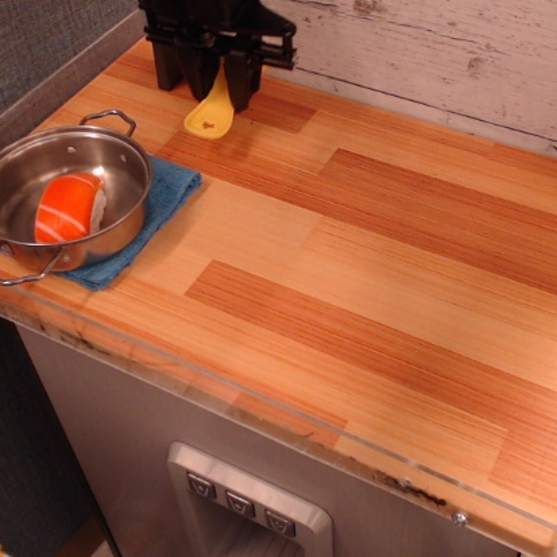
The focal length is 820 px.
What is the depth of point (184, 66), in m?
0.527
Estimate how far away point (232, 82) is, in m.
0.524
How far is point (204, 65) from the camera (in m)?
0.535
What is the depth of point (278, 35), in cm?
49.3
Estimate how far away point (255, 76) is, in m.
0.546
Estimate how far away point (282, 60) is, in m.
0.508
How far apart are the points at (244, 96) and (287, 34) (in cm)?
5.8
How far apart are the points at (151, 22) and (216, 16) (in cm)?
5.6
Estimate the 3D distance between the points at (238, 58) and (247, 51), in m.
0.007
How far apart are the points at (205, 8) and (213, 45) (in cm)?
3.2
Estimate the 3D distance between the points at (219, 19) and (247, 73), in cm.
3.9
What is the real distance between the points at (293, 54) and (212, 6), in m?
0.057
